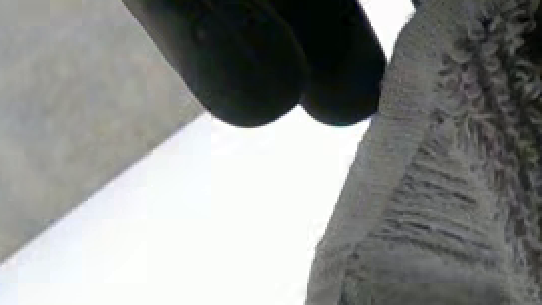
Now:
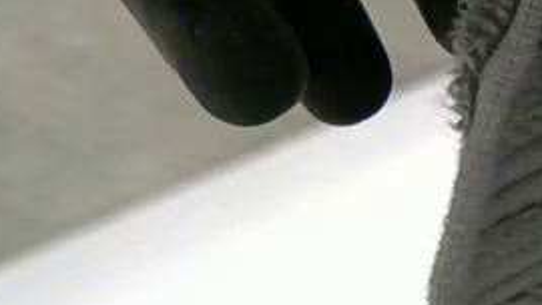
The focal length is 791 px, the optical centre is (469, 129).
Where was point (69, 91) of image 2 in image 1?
out of view
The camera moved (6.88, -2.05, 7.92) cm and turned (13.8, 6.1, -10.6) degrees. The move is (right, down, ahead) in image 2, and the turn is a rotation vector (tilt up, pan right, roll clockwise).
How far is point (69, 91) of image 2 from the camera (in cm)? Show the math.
Same point in image 1: out of view, so can't triangulate
Estimated depth: about 59.0 cm
